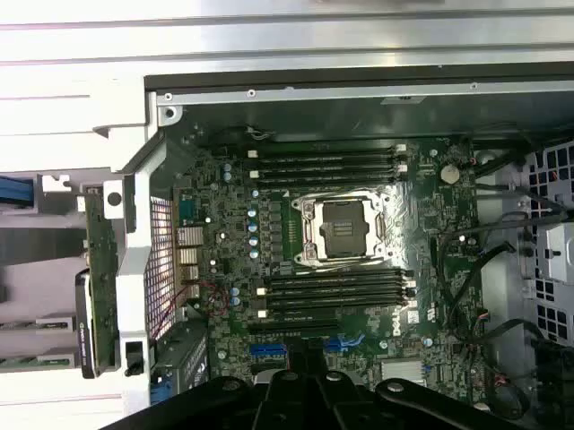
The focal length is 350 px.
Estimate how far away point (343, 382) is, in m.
0.11
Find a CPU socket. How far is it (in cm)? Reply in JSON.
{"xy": [343, 224], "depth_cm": 36.0}
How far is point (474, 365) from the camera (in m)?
0.36
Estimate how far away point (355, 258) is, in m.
0.36
